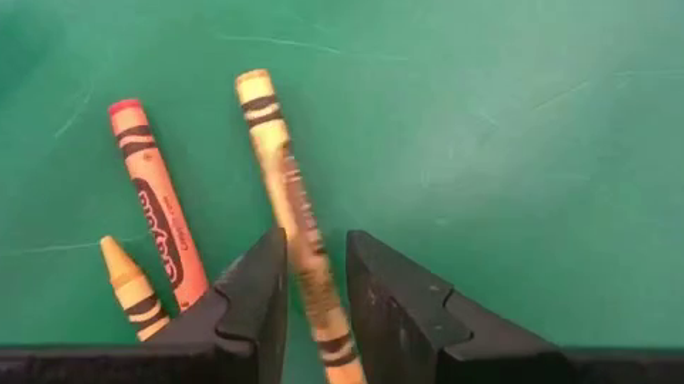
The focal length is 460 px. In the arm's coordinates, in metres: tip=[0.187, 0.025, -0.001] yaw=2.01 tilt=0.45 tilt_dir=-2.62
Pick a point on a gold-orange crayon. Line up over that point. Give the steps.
Gold-orange crayon: pixel (293, 216)
Spot straight below the gripper: (317, 248)
Offset right in the picture ≈ -0.006 m
Offset up in the picture ≈ 0.007 m
Picture right, in the arm's axes = (cos(yaw), sin(yaw)) = (cos(2.01), sin(2.01)) = (-0.425, 0.905)
Picture up, in the arm's axes = (-sin(yaw), cos(yaw)) = (-0.905, -0.425)
Move = offset right × picture right + offset up × picture up = -0.006 × (-0.425, 0.905) + 0.007 × (-0.905, -0.425) = (-0.004, -0.008) m
Target = tip + move = (0.187, 0.025) + (-0.004, -0.008) = (0.183, 0.017) m
Length of the move = √((-0.004)² + (-0.008)²) = 0.009 m
Lined up before the move (within 0.02 m)? 0.009 < 0.02, so yes
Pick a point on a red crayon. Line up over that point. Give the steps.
Red crayon: pixel (154, 199)
Spot straight below the gripper: (317, 248)
Offset right in the picture ≈ -0.041 m
Offset up in the picture ≈ 0.012 m
Picture right, in the arm's axes = (cos(yaw), sin(yaw)) = (cos(2.01), sin(2.01)) = (-0.425, 0.905)
Picture up, in the arm's axes = (-sin(yaw), cos(yaw)) = (-0.905, -0.425)
Move = offset right × picture right + offset up × picture up = -0.041 × (-0.425, 0.905) + 0.012 × (-0.905, -0.425) = (0.007, -0.042) m
Target = tip + move = (0.187, 0.025) + (0.007, -0.042) = (0.194, -0.017) m
Length of the move = √(0.007² + (-0.042)²) = 0.043 m
Lined up before the move (within 0.02 m)? 0.043 ≥ 0.02, so no
